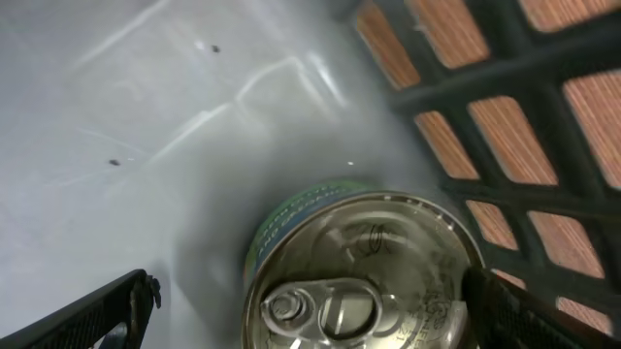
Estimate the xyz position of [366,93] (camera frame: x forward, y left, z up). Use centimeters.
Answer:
(11.7, -2.1, 3.0)

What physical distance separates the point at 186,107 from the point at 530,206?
0.110 meters

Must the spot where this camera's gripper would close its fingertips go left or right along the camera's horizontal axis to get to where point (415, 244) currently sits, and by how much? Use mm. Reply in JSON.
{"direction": "right", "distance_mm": 31}

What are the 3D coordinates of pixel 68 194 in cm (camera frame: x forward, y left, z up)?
(10.4, 8.1, -0.6)

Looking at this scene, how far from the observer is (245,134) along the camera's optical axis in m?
0.115

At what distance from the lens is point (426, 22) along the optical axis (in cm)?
8.0

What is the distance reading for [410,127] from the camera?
0.369 feet

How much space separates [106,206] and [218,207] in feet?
0.122

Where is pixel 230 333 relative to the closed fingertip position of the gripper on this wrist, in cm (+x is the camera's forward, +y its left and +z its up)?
(2.3, 2.9, -2.6)

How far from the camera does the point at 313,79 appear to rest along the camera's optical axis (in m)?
0.117

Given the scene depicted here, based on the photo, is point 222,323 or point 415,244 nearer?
point 415,244

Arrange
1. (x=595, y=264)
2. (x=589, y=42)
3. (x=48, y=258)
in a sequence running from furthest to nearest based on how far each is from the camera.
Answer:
(x=48, y=258)
(x=595, y=264)
(x=589, y=42)

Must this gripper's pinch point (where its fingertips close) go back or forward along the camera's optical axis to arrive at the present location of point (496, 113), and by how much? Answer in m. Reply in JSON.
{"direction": "back", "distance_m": 0.018}

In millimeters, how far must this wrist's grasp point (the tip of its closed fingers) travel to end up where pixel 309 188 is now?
38

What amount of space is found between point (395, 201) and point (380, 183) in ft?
0.126

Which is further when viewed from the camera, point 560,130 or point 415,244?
point 415,244

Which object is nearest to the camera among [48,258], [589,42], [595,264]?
[589,42]

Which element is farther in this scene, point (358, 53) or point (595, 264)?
point (358, 53)

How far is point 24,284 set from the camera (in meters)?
0.104

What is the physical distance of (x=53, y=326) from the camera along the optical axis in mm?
62

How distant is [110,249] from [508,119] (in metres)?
0.128

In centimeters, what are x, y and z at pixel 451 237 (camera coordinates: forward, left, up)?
(9.0, -4.0, -1.8)

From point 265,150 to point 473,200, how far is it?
75mm

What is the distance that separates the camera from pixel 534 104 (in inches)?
2.65

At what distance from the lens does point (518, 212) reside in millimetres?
90

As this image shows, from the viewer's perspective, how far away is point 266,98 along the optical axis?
115mm

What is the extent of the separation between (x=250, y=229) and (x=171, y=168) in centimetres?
3.6
